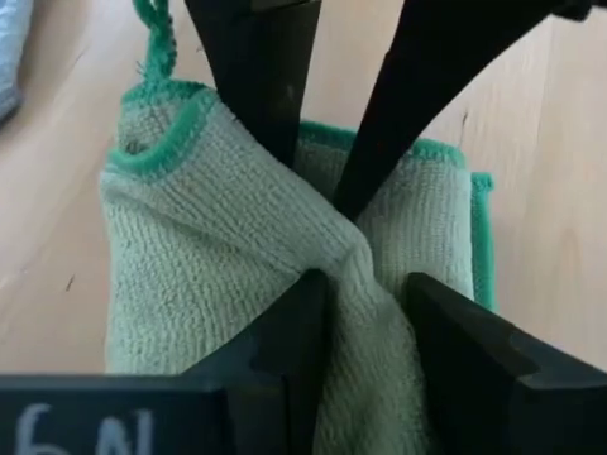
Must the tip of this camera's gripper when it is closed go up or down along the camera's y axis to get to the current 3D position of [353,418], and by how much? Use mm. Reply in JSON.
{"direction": "down", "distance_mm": 24}

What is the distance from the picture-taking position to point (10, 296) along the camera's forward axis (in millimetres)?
116

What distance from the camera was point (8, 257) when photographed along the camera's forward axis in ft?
0.39

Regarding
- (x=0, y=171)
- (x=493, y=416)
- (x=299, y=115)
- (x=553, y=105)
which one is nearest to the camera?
(x=493, y=416)

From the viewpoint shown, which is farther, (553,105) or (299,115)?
(553,105)

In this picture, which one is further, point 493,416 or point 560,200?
point 560,200

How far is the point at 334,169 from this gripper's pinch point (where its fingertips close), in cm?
3.5

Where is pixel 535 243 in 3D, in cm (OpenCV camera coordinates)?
(7.7, 0.5, 13.2)

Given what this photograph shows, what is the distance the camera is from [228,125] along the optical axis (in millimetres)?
97

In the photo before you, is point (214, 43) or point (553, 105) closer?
point (214, 43)

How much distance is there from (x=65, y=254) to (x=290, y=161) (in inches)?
2.81

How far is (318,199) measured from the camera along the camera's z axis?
101 mm

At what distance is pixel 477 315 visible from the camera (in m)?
0.08

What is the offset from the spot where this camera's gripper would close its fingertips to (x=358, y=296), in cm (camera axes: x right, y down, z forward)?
(-0.2, -0.2, -1.1)

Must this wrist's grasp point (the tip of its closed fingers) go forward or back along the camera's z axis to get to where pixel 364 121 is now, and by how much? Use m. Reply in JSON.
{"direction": "back", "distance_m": 0.022}

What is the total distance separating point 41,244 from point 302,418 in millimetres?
94

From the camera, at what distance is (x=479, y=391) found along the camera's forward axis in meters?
0.07

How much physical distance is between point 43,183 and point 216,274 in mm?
69

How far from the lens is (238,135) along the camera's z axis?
0.10 m

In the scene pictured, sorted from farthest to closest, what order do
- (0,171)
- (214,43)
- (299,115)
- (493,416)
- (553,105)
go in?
1. (553,105)
2. (0,171)
3. (299,115)
4. (214,43)
5. (493,416)

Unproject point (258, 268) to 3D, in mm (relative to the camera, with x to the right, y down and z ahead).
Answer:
(-11, 10, 102)

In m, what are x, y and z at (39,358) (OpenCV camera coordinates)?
(-0.070, 0.035, 0.111)

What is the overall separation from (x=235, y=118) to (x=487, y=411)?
79 millimetres

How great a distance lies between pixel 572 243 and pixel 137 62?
6.39 inches

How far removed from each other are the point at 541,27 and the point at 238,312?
0.17m

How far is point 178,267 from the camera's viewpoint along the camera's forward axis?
3.98 inches

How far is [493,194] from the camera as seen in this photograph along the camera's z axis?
138 mm
